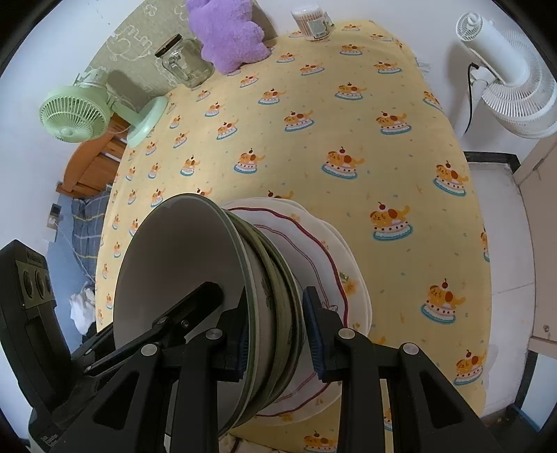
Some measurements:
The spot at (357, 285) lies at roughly 0.134 m from the camera.
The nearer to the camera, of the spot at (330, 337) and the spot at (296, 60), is the spot at (330, 337).
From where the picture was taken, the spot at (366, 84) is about 0.208 m away.
